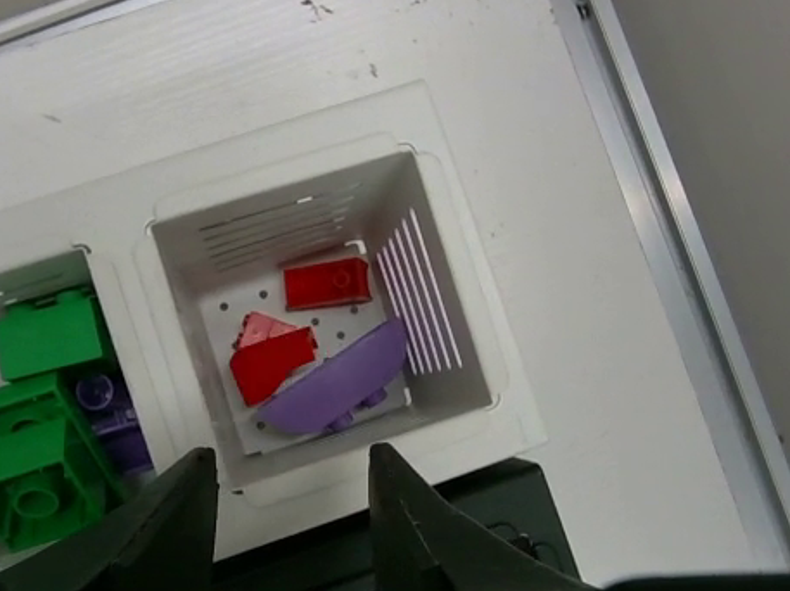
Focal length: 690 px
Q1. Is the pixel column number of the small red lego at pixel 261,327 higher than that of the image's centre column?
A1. no

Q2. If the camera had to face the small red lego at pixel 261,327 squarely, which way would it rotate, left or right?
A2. left

